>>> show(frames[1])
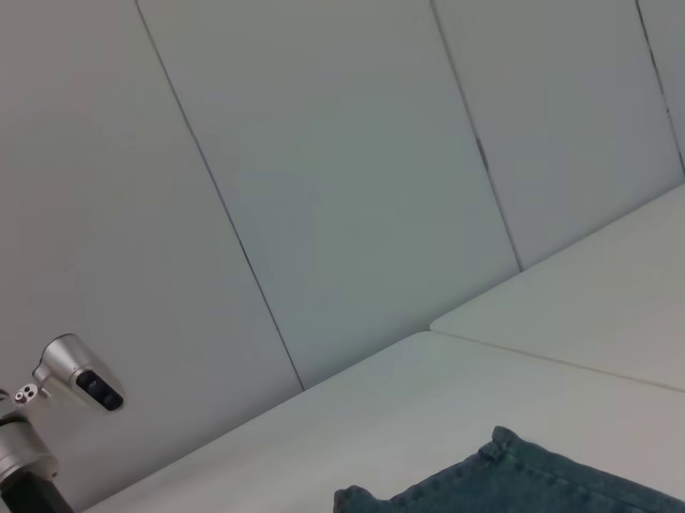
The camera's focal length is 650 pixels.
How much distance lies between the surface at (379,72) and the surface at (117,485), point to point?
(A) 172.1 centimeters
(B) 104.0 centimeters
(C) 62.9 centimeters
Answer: C
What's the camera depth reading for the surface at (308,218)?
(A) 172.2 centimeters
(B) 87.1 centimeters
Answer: B
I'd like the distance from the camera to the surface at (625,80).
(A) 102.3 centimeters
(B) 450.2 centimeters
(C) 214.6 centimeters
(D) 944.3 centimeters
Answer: A
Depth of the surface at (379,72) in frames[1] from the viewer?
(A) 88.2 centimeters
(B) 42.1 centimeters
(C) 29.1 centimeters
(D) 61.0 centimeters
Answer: A
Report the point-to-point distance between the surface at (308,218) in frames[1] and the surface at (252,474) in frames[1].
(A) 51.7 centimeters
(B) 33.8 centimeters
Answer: B
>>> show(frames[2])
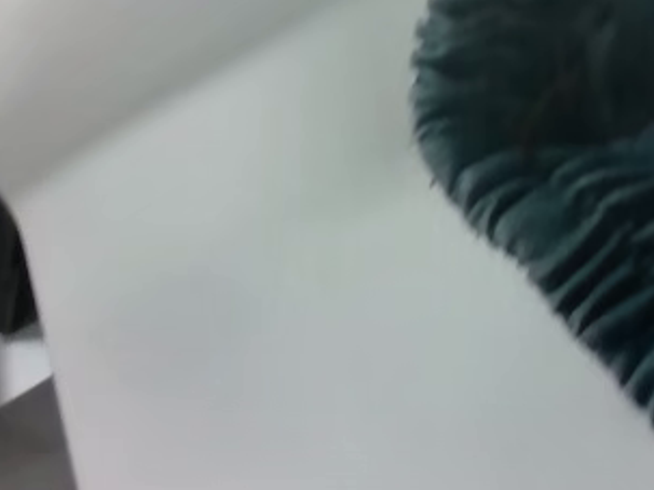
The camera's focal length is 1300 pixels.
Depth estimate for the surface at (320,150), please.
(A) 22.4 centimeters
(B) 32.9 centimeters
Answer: B
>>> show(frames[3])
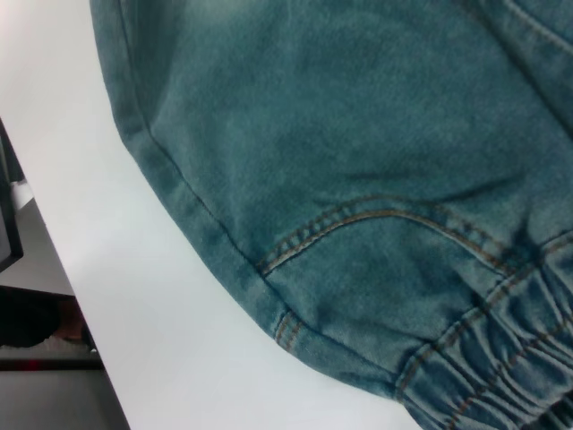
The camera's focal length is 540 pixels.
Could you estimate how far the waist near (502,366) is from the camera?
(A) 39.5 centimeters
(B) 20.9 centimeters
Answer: B
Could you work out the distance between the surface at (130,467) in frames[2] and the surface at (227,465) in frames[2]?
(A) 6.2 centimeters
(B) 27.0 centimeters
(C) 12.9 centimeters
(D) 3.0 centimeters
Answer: D
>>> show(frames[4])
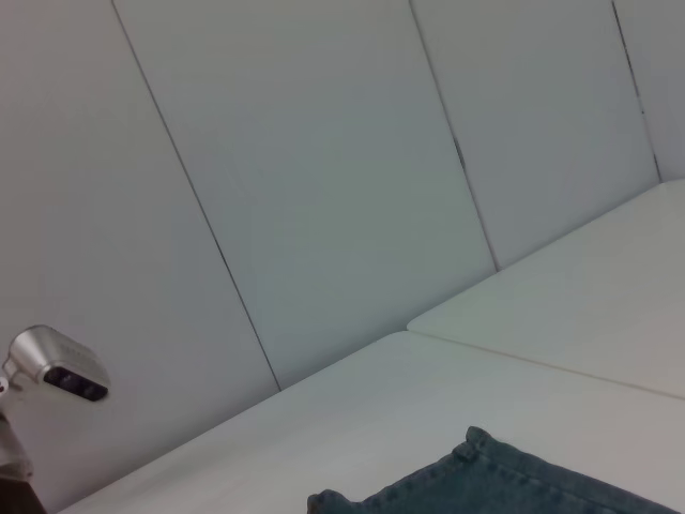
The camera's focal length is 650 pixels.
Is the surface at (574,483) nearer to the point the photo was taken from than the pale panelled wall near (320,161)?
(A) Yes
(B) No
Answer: A
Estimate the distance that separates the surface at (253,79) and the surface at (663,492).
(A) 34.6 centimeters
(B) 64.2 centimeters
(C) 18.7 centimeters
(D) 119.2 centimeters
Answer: B
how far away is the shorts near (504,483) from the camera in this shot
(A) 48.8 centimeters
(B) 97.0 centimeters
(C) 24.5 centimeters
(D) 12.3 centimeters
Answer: A
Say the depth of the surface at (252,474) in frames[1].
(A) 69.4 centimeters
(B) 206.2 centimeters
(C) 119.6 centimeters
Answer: A
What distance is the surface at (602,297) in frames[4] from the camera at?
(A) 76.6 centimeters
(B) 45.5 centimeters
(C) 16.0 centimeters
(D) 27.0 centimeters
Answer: A
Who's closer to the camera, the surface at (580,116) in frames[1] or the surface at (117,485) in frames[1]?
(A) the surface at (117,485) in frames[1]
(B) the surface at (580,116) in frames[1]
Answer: A
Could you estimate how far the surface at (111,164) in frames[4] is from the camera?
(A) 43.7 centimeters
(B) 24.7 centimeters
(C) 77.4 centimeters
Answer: C
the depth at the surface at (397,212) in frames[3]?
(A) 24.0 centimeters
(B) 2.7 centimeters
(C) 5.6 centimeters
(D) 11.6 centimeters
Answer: A
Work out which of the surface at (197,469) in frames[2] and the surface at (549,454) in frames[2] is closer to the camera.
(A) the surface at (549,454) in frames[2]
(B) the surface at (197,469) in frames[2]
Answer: A
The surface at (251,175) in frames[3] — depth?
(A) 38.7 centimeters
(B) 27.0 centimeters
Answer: B
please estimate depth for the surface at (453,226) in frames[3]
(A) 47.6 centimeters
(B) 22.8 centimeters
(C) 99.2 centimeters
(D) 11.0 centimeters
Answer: B
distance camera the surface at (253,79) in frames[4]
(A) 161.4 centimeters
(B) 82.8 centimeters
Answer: B
